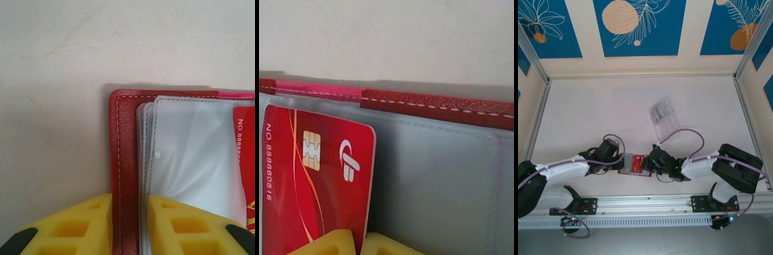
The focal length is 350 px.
pixel (433, 196) z distance from camera: 0.086 m
pixel (315, 141) camera depth: 0.101 m
which nearer pixel (379, 28) or pixel (268, 75): Pixel (379, 28)
viewer distance to the red card at (313, 180): 0.104 m
closer: pixel (381, 111) or pixel (274, 145): Pixel (381, 111)
camera range to pixel (353, 29): 0.105 m
